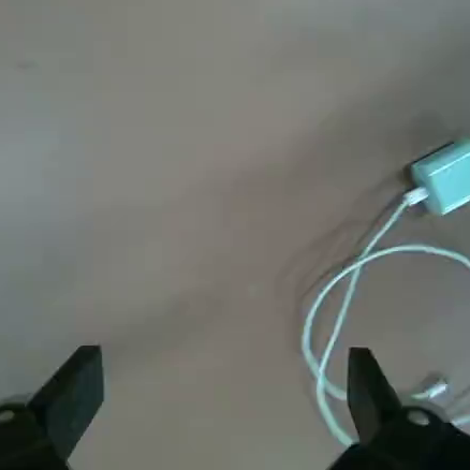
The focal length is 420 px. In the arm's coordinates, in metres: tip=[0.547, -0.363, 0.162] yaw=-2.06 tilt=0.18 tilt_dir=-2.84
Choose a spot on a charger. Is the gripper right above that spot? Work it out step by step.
Charger: pixel (455, 179)
Spot straight below the gripper: (214, 230)
Error right in the image ≈ 0.175 m
Error up in the image ≈ 0.040 m
Image right, in the arm's axes = (cos(yaw), sin(yaw)) = (cos(-2.06), sin(-2.06)) = (-0.470, -0.883)
Image up, in the arm's axes = (-sin(yaw), cos(yaw)) = (0.883, -0.470)
Move = error right · image right + error up · image up = 0.175 · (-0.470, -0.883) + 0.040 · (0.883, -0.470) = (-0.047, -0.173) m
Goal = tip + move = (0.547, -0.363) + (-0.047, -0.173) = (0.500, -0.536) m
Length of the move = √((-0.047)² + (-0.173)²) = 0.179 m
Lined up (within 0.02 m)? 0.179 ≥ 0.02, so no
